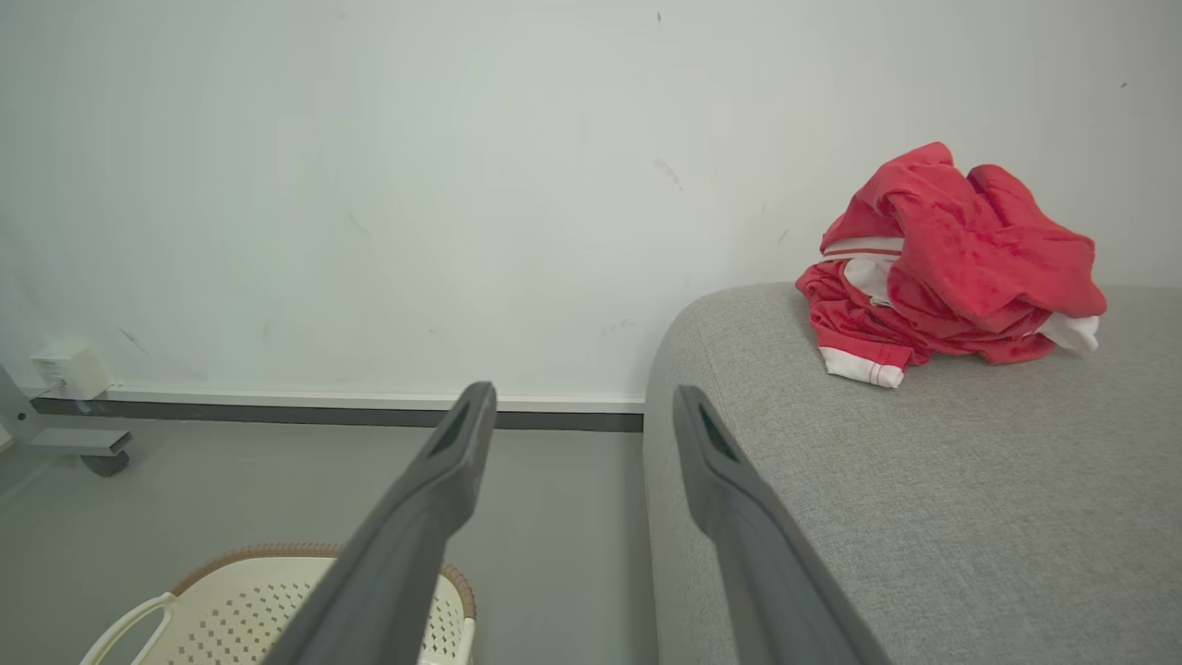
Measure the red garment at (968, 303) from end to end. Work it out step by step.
Physical size ≈ 17.0 cm
Endpoints: (850, 205), (1034, 357)
Apparent size = √((1034 − 850)² + (357 − 205)²) = 239 px
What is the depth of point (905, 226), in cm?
26.7
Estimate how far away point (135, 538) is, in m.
0.627
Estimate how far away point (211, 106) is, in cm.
55.2
